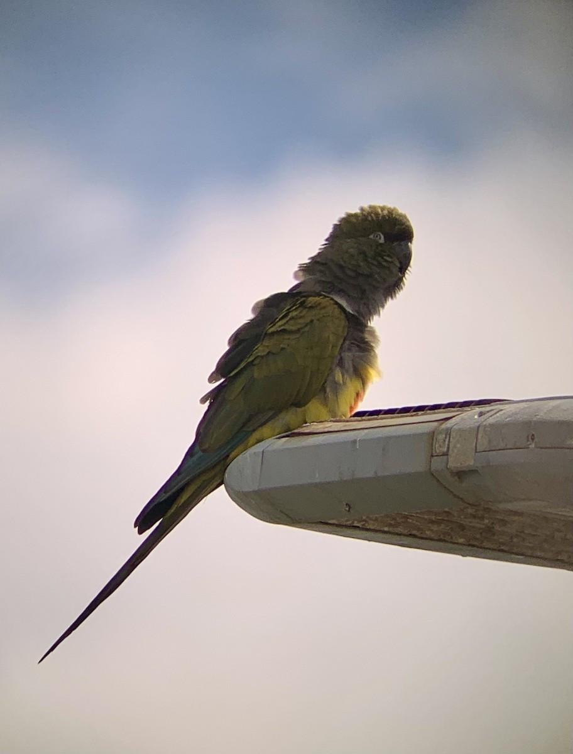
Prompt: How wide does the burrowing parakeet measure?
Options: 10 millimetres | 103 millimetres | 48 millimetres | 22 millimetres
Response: 103 millimetres

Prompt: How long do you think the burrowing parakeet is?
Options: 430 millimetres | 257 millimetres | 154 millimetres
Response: 430 millimetres

